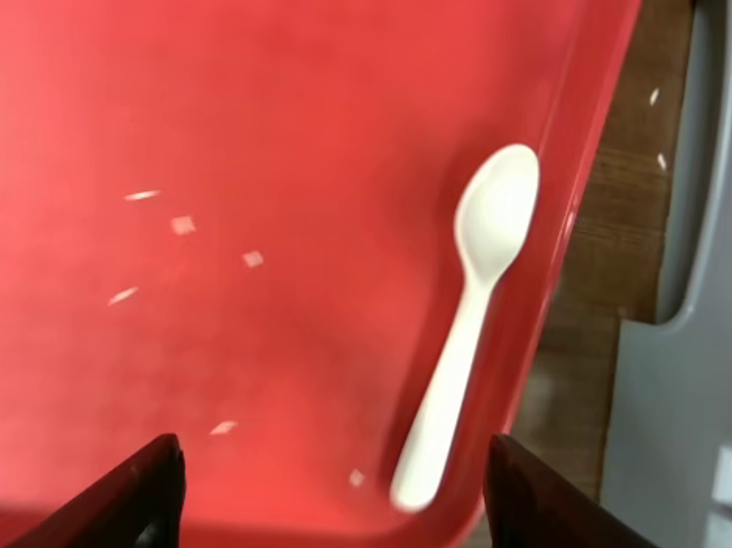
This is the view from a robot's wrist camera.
> Distance between end-effector fingertips and the red tray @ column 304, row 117? Measure in centimetres. Round it.
13 centimetres
> Estimate the left/right move needed to align the gripper with the white spoon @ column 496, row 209. Measure in centimetres. Round it.
Right by 6 centimetres
> What is the up/down distance the TCP must travel in the tool frame to align with the white spoon? Measure in centimetres. Round it.
Up by 1 centimetre
